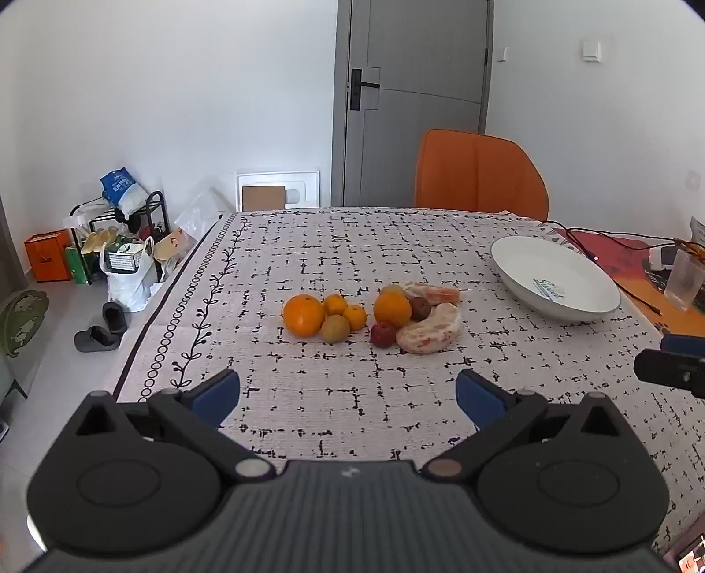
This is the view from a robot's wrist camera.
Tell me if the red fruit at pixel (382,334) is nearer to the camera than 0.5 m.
yes
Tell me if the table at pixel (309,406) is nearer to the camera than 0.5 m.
yes
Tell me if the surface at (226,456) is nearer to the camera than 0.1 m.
yes
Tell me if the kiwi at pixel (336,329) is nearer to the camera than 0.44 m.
yes
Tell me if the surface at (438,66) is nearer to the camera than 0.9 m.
no
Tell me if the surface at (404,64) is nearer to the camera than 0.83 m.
no
